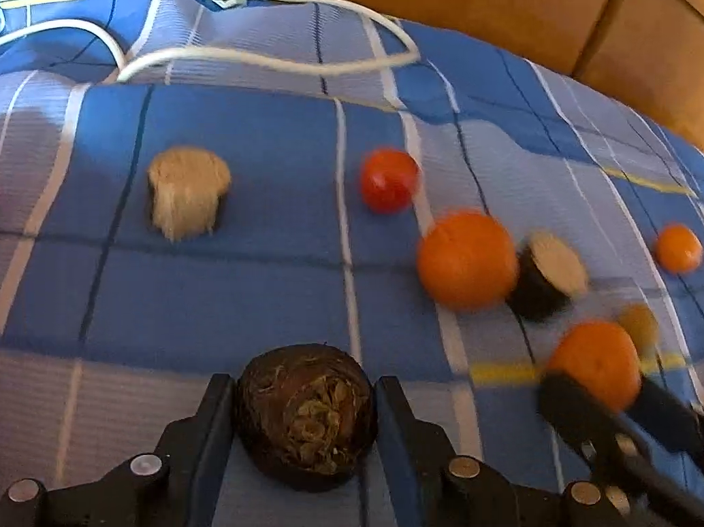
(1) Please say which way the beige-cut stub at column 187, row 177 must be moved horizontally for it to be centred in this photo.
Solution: right
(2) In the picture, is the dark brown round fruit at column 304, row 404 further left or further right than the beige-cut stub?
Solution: right
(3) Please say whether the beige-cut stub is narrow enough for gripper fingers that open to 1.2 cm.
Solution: no
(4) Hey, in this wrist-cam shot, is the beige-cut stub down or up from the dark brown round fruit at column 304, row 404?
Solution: up
